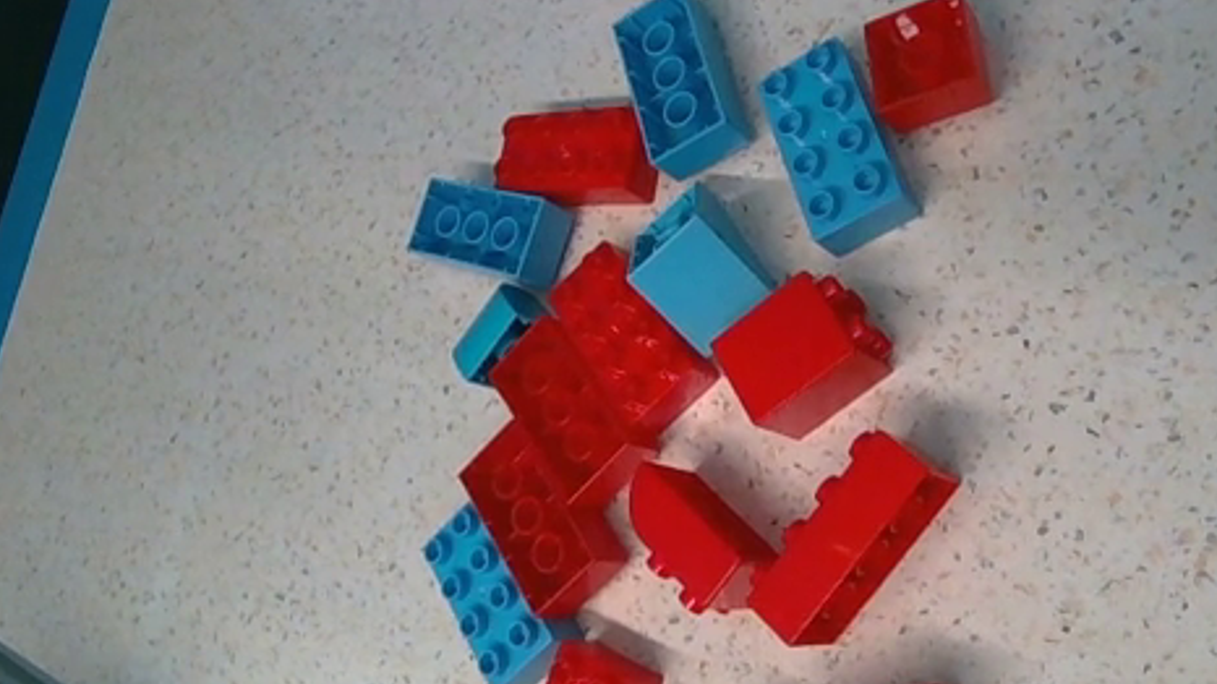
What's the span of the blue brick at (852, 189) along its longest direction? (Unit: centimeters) about 6.6 cm
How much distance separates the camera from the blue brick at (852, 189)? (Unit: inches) about 12.4 in
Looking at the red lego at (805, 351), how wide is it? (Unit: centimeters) about 4.5 cm
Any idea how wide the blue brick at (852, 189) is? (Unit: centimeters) about 3.1 cm
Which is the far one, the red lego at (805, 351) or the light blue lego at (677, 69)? the light blue lego
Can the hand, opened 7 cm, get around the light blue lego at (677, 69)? yes
